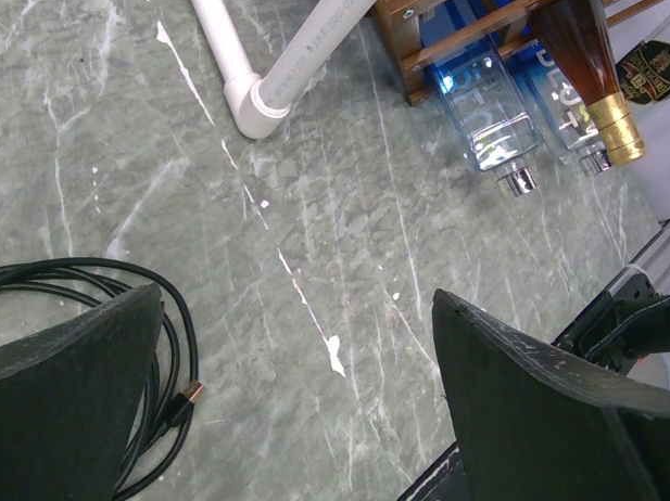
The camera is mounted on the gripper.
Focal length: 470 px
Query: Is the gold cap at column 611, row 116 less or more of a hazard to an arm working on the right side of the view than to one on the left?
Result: More.
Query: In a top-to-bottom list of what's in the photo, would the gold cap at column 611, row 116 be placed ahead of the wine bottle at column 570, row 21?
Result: No.
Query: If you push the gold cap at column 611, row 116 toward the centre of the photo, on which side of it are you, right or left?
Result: Right.
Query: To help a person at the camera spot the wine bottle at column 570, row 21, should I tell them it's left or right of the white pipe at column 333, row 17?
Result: Right.
